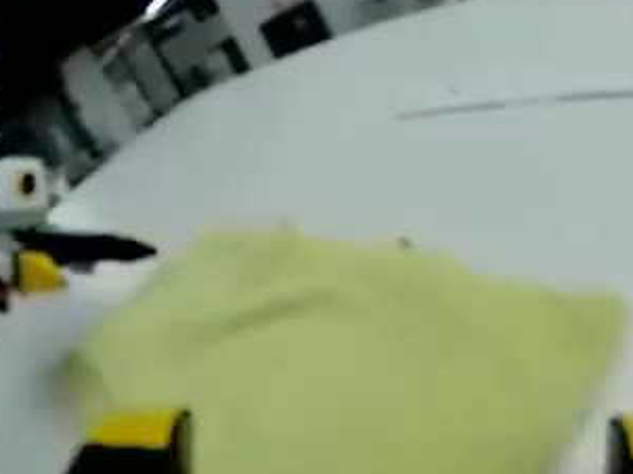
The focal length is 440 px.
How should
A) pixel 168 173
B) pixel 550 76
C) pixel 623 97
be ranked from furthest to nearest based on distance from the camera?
1. pixel 168 173
2. pixel 550 76
3. pixel 623 97

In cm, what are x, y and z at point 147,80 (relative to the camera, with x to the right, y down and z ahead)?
(-241.7, -210.1, 554.1)

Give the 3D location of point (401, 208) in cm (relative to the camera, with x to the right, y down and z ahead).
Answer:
(5.9, -1.9, 30.1)

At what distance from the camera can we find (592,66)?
1.094 feet

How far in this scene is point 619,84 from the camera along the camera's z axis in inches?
11.14

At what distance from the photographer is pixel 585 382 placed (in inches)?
5.31

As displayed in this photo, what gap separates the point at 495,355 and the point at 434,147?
225mm

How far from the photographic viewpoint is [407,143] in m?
0.382

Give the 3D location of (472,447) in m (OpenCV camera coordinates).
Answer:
(0.053, 0.076, 0.137)

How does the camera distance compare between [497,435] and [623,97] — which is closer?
[497,435]

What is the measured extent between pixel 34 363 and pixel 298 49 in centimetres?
254.8

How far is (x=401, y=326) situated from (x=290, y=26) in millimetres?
2689

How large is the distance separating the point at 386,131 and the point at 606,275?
0.970ft

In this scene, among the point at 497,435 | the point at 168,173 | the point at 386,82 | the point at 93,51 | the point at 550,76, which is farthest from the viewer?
the point at 93,51

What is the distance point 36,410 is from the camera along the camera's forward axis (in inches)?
13.28

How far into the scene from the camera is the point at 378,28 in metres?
1.031

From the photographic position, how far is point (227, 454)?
0.197 meters

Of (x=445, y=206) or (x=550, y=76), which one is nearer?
(x=445, y=206)

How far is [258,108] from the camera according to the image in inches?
33.22

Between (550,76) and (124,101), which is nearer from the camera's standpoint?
(550,76)

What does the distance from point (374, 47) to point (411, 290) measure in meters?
0.733

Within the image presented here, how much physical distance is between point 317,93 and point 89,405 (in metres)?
0.584

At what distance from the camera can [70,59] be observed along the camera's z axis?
488.2 centimetres
